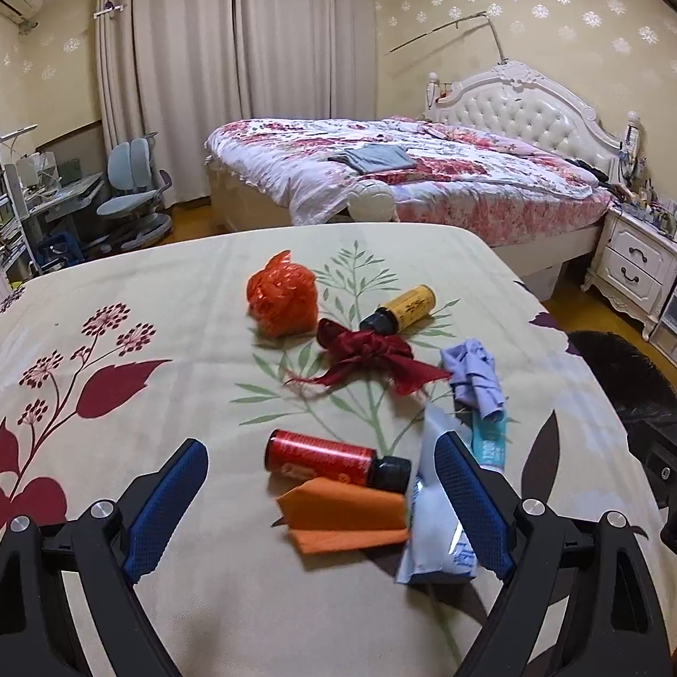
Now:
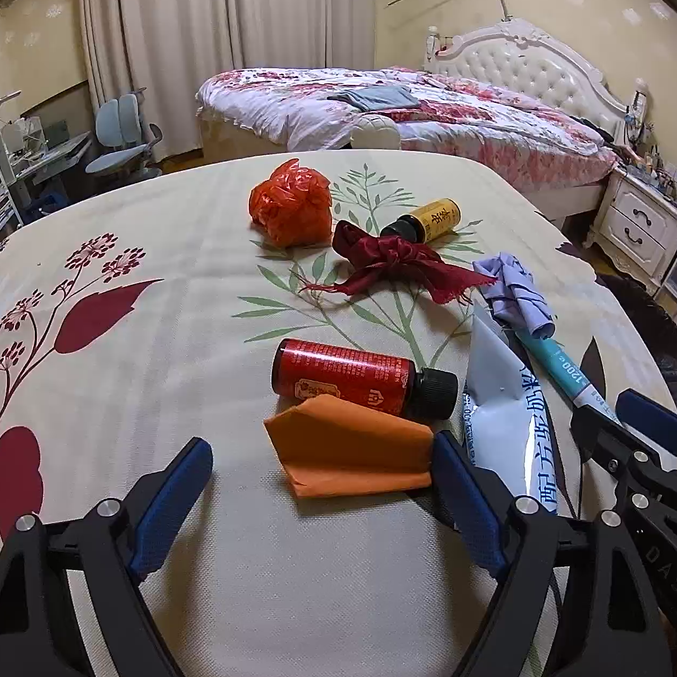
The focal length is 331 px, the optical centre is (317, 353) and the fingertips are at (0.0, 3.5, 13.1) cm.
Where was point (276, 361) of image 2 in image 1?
[267, 447]
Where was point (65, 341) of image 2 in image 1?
[86, 407]
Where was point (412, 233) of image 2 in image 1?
[387, 324]
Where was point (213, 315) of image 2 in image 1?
[214, 399]
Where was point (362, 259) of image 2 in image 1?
[340, 354]
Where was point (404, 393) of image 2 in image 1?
[366, 476]
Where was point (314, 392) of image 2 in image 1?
[296, 473]
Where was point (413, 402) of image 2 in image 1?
[374, 483]
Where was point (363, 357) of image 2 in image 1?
[335, 446]
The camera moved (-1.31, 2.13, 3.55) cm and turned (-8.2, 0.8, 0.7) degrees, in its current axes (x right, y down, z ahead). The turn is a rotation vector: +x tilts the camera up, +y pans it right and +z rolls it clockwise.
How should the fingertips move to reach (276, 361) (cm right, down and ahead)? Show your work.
Same point in image 1: (267, 447)
Lens distortion: too large to triangulate
Estimated depth ≈ 12.3 cm
Right of the camera = (x − centre x) × depth ÷ focal length = (276 − 317) × 12.3 ÷ 331 = -1.5 cm
Down from the camera = (y − centre y) × depth ÷ focal length = (361 − 353) × 12.3 ÷ 331 = 0.3 cm
From the fingertips = (right, down, depth) − fingertips = (-1.5, 0.3, 12.3) − (0.0, 3.5, 13.1) = (-1.5, -3.2, -0.8) cm
Between the fingers? no
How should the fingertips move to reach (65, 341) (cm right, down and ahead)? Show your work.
Same point in image 1: (86, 407)
Lens distortion: too large to triangulate
Estimated depth ≈ 16.6 cm
Right of the camera ≈ -16.1 cm
Down from the camera ≈ -0.7 cm
From the fingertips = (right, down, depth) − fingertips = (-16.1, -0.7, 16.6) − (0.0, 3.5, 13.1) = (-16.1, -4.2, 3.5) cm
Between the fingers? no
